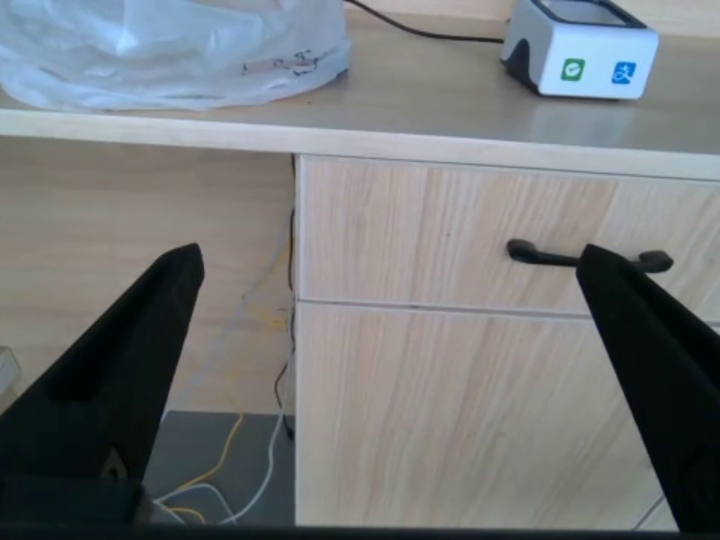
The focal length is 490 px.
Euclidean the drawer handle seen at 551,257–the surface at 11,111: 378 millimetres
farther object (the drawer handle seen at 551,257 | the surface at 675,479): The drawer handle seen at 551,257
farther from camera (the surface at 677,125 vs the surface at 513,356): The surface at 513,356
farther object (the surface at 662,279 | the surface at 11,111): The surface at 662,279
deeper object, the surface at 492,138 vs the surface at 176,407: The surface at 176,407
